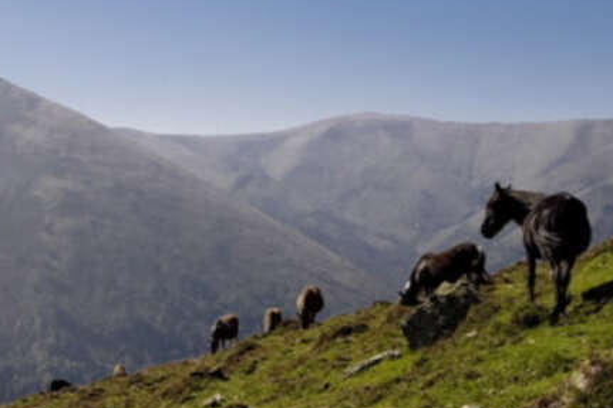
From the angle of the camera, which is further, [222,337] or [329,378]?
[222,337]

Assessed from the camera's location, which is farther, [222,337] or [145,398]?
[222,337]

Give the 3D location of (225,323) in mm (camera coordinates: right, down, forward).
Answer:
(-6248, 8977, 52729)

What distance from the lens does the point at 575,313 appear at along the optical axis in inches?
934

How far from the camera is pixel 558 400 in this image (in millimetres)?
15242

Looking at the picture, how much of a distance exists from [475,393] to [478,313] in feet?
22.7

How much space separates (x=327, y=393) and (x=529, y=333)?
7.51 m

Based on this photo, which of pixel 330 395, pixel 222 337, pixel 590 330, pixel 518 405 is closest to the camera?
pixel 518 405

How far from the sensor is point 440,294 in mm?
28041

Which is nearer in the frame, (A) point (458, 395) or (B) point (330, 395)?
(A) point (458, 395)

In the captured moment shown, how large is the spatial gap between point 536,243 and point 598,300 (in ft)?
7.80

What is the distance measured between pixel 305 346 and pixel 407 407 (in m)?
16.9

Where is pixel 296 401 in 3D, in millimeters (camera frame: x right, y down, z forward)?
(-536, 7409, 26940)

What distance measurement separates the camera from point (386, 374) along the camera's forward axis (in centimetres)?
2560

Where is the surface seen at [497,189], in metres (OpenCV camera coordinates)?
(6.47, -0.47, 27.39)

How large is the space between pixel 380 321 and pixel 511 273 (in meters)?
6.70

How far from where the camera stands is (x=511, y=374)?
20111 millimetres

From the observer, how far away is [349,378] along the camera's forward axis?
27.4 metres

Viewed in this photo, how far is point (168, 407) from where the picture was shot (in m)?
31.5

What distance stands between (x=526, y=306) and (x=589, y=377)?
401 inches

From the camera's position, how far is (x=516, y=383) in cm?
1946

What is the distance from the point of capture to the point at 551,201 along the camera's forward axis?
82.7 ft

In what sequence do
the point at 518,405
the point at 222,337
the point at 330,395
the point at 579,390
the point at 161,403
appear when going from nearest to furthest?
the point at 579,390 < the point at 518,405 < the point at 330,395 < the point at 161,403 < the point at 222,337
